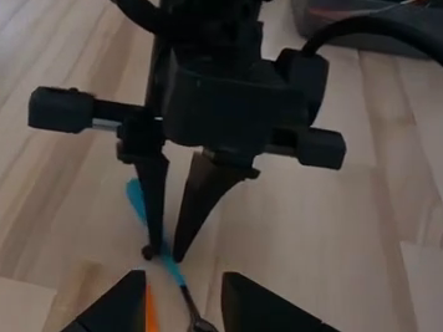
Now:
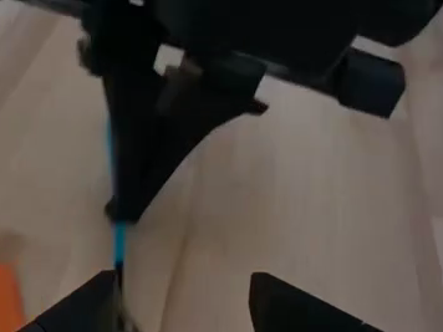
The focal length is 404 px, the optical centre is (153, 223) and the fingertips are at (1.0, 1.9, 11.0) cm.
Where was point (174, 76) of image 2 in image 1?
[199, 159]
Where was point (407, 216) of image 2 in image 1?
[380, 242]
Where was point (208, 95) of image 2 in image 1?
[222, 168]
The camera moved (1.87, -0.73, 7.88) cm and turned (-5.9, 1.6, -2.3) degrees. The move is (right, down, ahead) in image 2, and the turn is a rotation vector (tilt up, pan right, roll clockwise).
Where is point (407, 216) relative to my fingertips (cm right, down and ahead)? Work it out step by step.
In image 1: (380, 242)
Lens distortion: small
With the camera's turn undone = (380, 242) rotated by (5.9, -1.6, 2.3) degrees = (365, 209)
Disparity in x = 365 - 407 = -42 px
Pixels from centre = 365 - 153 = 212 px
Depth = (focal length × move right - pixels from centre × move ahead) / disparity = (404 × 1.87 - 212 × 7.88) / (-42) = (755.48 - 1670.56) / (-42) = -915.08 / (-42) = 21.8 cm
Right of the camera ≈ 13.9 cm
Down from the camera ≈ -0.4 cm
Offset = (right, down, depth) - fingertips = (13.9, -0.4, 21.8) - (1.0, 1.9, 11.0) = (12.9, -2.3, 10.8) cm
Between the fingers? no
